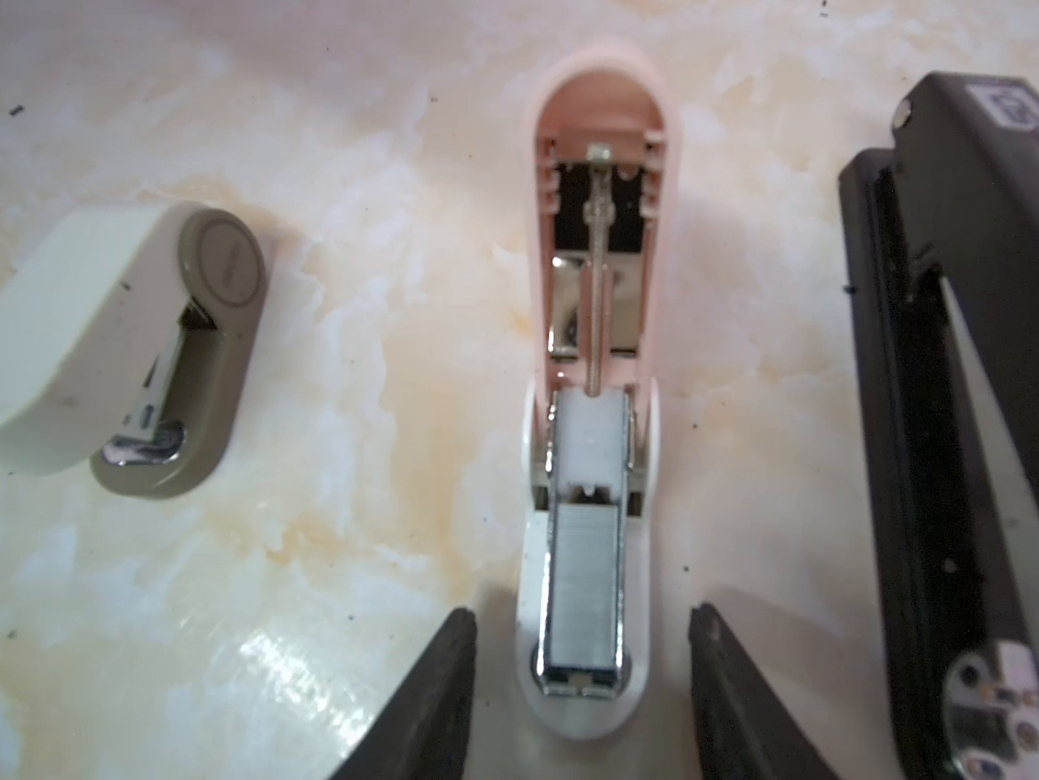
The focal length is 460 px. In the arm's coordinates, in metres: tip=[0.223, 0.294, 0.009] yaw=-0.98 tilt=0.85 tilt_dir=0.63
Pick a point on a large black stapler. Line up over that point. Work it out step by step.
Large black stapler: at (1033, 387)
Spot straight below the gripper: (574, 633)
Error right in the picture ≈ 0.077 m
Error up in the picture ≈ 0.038 m
Picture right, in the arm's axes = (cos(yaw), sin(yaw)) = (cos(-0.98), sin(-0.98)) = (0.557, -0.830)
Picture up, in the arm's axes = (-sin(yaw), cos(yaw)) = (0.830, 0.557)
Move = error right × picture right + error up × picture up = 0.077 × (0.557, -0.830) + 0.038 × (0.830, 0.557) = (0.074, -0.043) m
New position = tip + move = (0.223, 0.294) + (0.074, -0.043) = (0.297, 0.251) m
Distance to move = √(0.074² + (-0.043)²) = 0.086 m
Already lined up (within 0.02 m)? 0.086 ≥ 0.02, so no
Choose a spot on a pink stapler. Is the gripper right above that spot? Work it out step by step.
Pink stapler: at (594, 246)
Spot straight below the gripper: (574, 633)
Error right in the picture ≈ 0.006 m
Error up in the picture ≈ 0.059 m
Picture right, in the arm's axes = (cos(yaw), sin(yaw)) = (cos(-0.98), sin(-0.98)) = (0.557, -0.830)
Picture up, in the arm's axes = (-sin(yaw), cos(yaw)) = (0.830, 0.557)
Move = error right × picture right + error up × picture up = 0.006 × (0.557, -0.830) + 0.059 × (0.830, 0.557) = (0.052, 0.028) m
New position = tip + move = (0.223, 0.294) + (0.052, 0.028) = (0.275, 0.322) m
Distance to move = √(0.052² + 0.028²) = 0.059 m
Lined up (within 0.02 m)? 0.059 ≥ 0.02, so no
